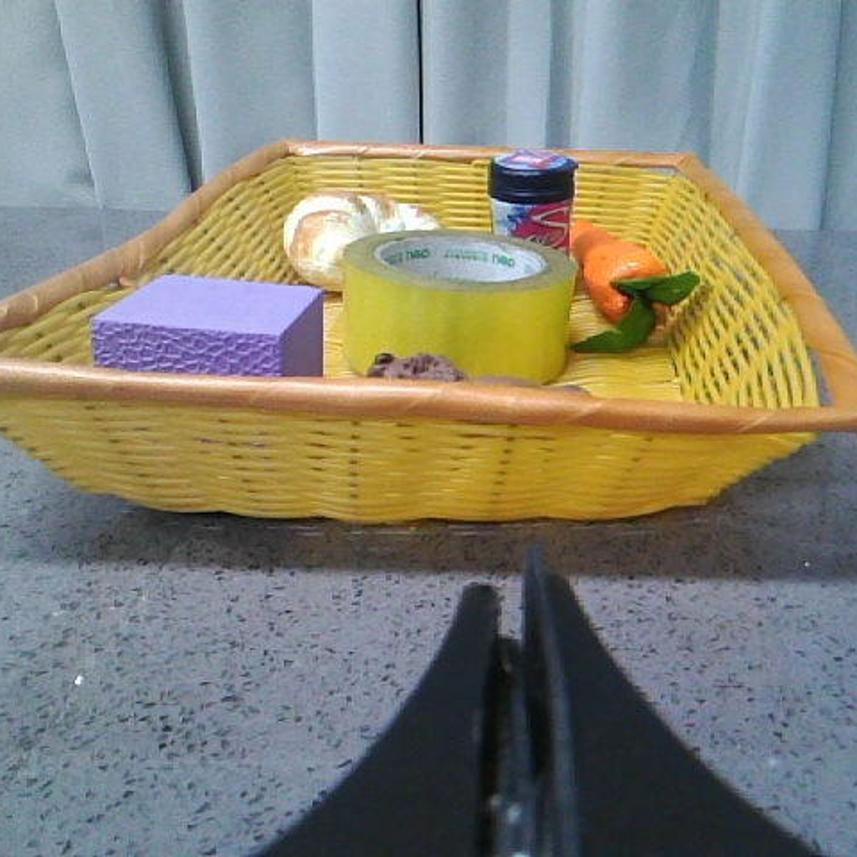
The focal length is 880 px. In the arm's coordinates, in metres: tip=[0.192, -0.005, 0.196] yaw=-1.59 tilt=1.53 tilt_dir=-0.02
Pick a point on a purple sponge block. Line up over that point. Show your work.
Purple sponge block: at (208, 324)
Where the gripper would land: below the image
Error right in the image ~ -0.097 m
Error up in the image ~ 0.173 m
Image right, in the arm's axes = (cos(yaw), sin(yaw)) = (cos(-1.59), sin(-1.59)) = (-0.019, -1.000)
Image up, in the arm's axes = (-sin(yaw), cos(yaw)) = (1.000, -0.019)
Move = error right * image right + error up * image up = -0.097 * (-0.019, -1.000) + 0.173 * (1.000, -0.019) = (0.175, 0.094) m
Target = tip + move = (0.192, -0.005) + (0.175, 0.094) = (0.367, 0.089) m
Length of the move = sqrt(0.175**2 + 0.094**2) = 0.199 m
Already lined up (within 0.02 m)? 0.199 >= 0.02, so no
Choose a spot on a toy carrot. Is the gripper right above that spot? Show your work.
Toy carrot: at (616, 272)
Where the gripper would land: below the image
Error right in the image ~ 0.054 m
Error up in the image ~ 0.359 m
Image right, in the arm's axes = (cos(yaw), sin(yaw)) = (cos(-1.59), sin(-1.59)) = (-0.019, -1.000)
Image up, in the arm's axes = (-sin(yaw), cos(yaw)) = (1.000, -0.019)
Move = error right * image right + error up * image up = 0.054 * (-0.019, -1.000) + 0.359 * (1.000, -0.019) = (0.358, -0.061) m
Target = tip + move = (0.192, -0.005) + (0.358, -0.061) = (0.550, -0.066) m
Length of the move = sqrt(0.358**2 + (-0.061)**2) = 0.363 m
Lined up (within 0.02 m)? 0.363 >= 0.02, so no
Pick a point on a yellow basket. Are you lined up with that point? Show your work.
Yellow basket: at (400, 445)
Where the gripper would land: below the image
Error right in the image ~ -0.035 m
Error up in the image ~ 0.139 m
Image right, in the arm's axes = (cos(yaw), sin(yaw)) = (cos(-1.59), sin(-1.59)) = (-0.019, -1.000)
Image up, in the arm's axes = (-sin(yaw), cos(yaw)) = (1.000, -0.019)
Move = error right * image right + error up * image up = -0.035 * (-0.019, -1.000) + 0.139 * (1.000, -0.019) = (0.140, 0.032) m
Target = tip + move = (0.192, -0.005) + (0.140, 0.032) = (0.332, 0.027) m
Length of the move = sqrt(0.140**2 + 0.032**2) = 0.144 m
Lined up (within 0.02 m)? 0.144 >= 0.02, so no
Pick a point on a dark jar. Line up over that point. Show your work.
Dark jar: at (529, 197)
Where the gripper would land: below the image
Error right in the image ~ 0.010 m
Error up in the image ~ 0.382 m
Image right, in the arm's axes = (cos(yaw), sin(yaw)) = (cos(-1.59), sin(-1.59)) = (-0.019, -1.000)
Image up, in the arm's axes = (-sin(yaw), cos(yaw)) = (1.000, -0.019)
Move = error right * image right + error up * image up = 0.010 * (-0.019, -1.000) + 0.382 * (1.000, -0.019) = (0.382, -0.017) m
Target = tip + move = (0.192, -0.005) + (0.382, -0.017) = (0.574, -0.022) m
Length of the move = sqrt(0.382**2 + (-0.017)**2) = 0.382 m
Already lined up (within 0.02 m)? 0.382 >= 0.02, so no
